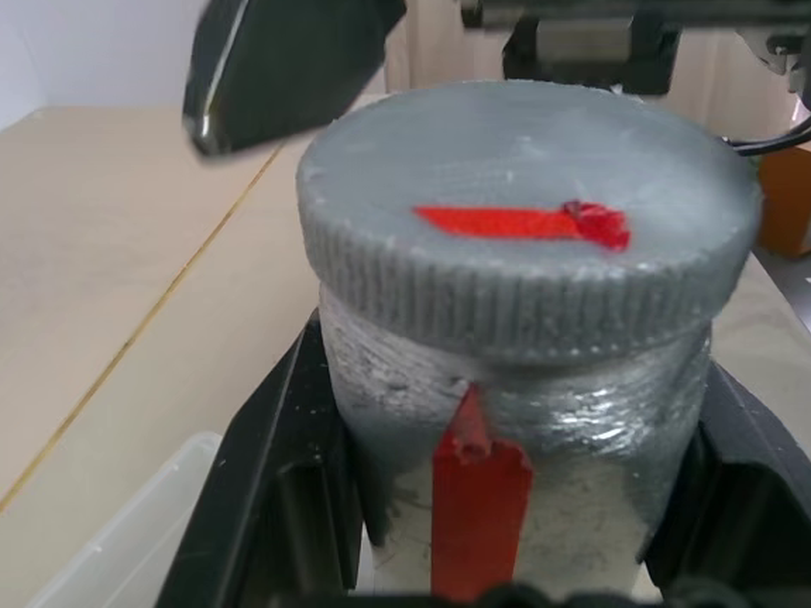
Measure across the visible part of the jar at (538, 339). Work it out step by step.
Actual size ≈ 4.2 cm
Endpoints: (323, 331), (709, 347)
Apparent size = √((709 - 323)² + (347 - 331)²) = 386 px
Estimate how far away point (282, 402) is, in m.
0.066
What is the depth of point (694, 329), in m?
0.053
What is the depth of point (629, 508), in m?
0.061
